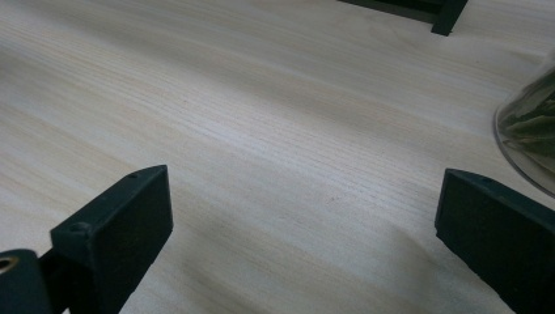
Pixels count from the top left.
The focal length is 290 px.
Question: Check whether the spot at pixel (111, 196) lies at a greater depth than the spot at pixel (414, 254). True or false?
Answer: false

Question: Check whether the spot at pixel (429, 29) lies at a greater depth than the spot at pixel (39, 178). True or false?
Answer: true

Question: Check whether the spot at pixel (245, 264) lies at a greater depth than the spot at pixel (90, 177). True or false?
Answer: false

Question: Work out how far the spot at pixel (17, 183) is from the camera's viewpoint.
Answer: 4.7 inches

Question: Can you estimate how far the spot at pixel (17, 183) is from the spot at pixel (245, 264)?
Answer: 4.1 inches

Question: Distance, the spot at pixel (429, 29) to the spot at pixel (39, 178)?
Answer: 8.6 inches

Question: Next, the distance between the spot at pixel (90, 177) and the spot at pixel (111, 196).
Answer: 2.8 inches

